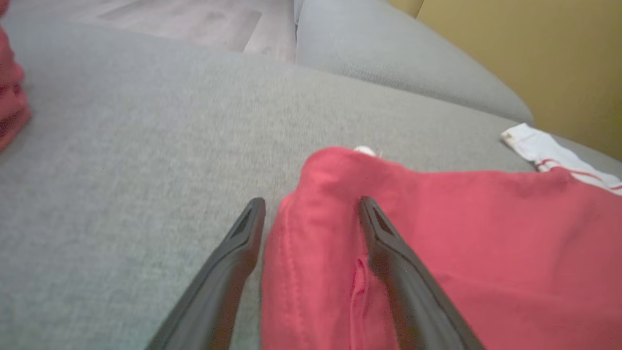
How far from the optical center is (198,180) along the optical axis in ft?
0.379

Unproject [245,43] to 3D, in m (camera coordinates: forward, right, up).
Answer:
(1.299, -0.369, 0.793)

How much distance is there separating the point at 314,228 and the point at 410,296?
1.57 inches

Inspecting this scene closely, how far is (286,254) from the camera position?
9.0 cm

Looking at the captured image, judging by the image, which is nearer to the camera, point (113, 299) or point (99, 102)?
point (113, 299)

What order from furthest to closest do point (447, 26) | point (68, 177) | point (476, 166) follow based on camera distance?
point (447, 26), point (476, 166), point (68, 177)

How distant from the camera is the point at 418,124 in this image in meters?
0.219

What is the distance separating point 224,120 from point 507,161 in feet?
0.784

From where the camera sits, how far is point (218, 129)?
5.70 inches

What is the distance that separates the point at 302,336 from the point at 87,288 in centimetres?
7.4

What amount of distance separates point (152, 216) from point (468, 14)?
126.3 cm

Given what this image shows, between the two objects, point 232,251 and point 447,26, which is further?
point 447,26

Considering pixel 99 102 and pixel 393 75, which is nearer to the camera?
pixel 99 102

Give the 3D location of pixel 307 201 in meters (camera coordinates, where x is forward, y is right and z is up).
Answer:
(0.099, -0.002, -0.006)

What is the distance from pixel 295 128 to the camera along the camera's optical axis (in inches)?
6.49

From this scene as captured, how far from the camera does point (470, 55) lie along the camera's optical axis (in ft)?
2.829

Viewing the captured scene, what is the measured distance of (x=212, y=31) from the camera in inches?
50.61

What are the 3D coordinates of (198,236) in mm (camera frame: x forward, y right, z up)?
(97, -47, -21)

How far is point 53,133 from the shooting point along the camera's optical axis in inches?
4.48

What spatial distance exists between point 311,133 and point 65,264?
137mm

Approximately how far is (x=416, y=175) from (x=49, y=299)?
0.175 metres

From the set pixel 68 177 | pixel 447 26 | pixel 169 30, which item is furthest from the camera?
pixel 169 30

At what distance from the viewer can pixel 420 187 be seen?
14.6 centimetres
